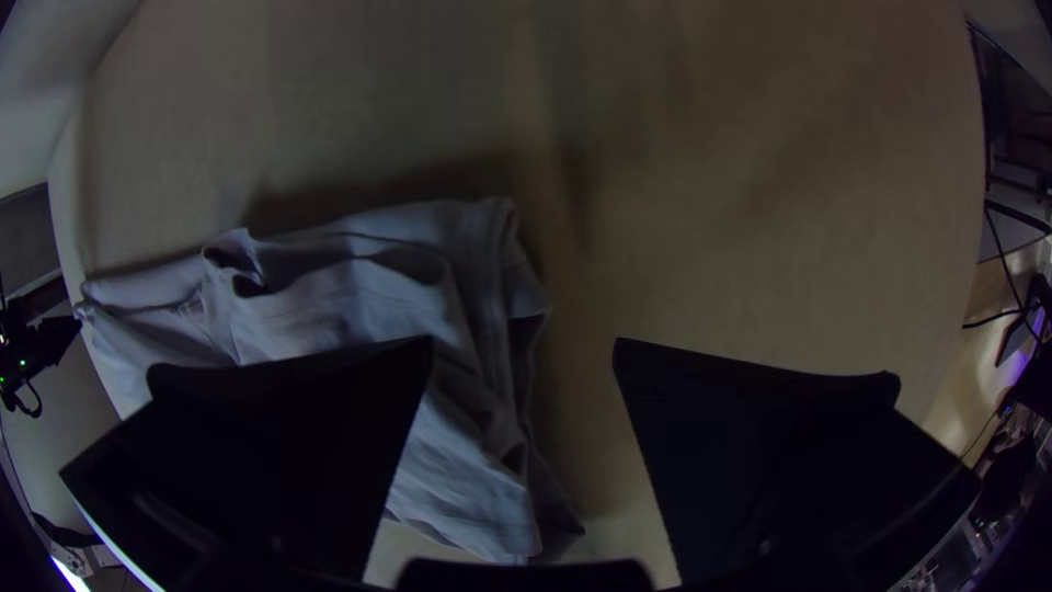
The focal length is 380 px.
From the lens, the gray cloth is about 126 mm away.
